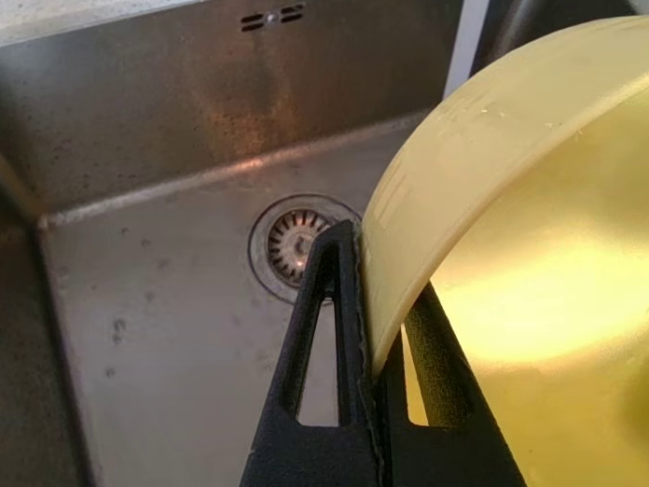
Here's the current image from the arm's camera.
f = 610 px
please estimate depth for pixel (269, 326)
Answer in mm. Approx. 533 millimetres
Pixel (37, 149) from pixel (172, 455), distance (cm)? Approx. 26.6 centimetres
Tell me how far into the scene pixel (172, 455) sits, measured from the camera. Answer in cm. Approx. 47.7 centimetres
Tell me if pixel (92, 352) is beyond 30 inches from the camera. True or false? False
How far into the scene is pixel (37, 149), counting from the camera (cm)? Approx. 47.2 centimetres
